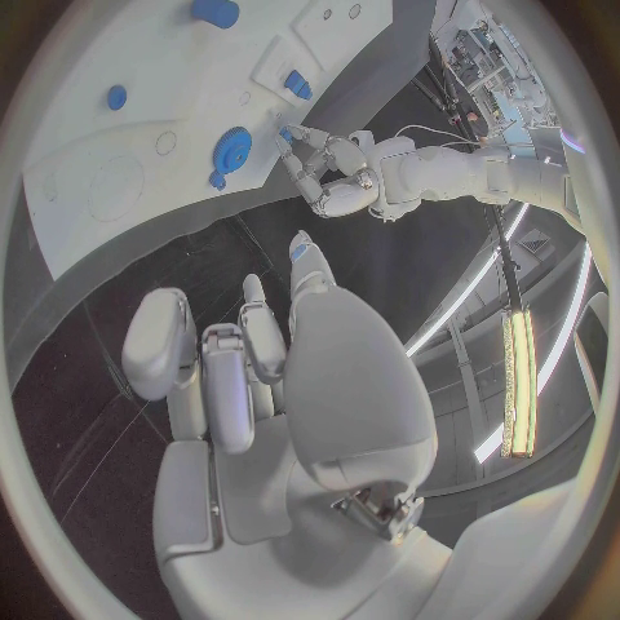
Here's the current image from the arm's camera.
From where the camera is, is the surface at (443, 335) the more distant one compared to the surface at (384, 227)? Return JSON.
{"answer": true}
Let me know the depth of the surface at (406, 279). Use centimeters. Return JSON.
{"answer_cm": 94.6}
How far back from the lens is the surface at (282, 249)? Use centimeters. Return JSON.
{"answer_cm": 95.1}
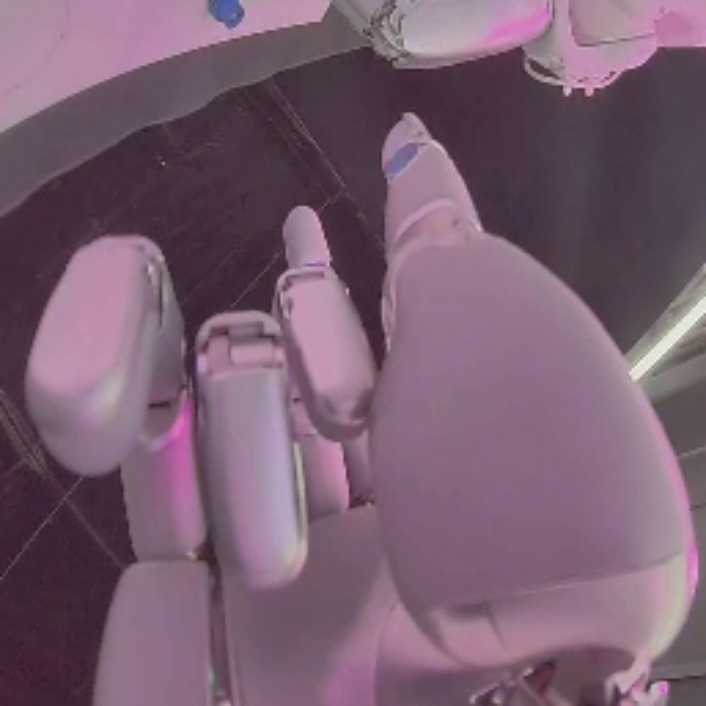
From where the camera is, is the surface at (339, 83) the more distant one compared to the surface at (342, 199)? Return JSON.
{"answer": false}
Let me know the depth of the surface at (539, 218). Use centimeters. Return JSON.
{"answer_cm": 87.2}
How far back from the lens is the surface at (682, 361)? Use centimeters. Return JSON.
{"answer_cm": 210.4}
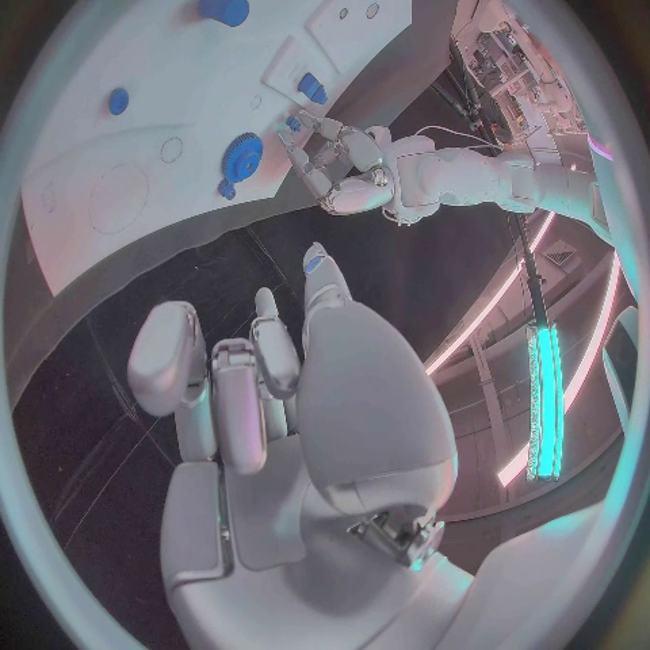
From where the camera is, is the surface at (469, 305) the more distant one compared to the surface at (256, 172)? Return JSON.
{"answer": true}
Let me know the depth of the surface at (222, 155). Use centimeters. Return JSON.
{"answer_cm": 17.0}
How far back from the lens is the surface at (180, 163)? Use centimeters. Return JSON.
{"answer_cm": 13.1}
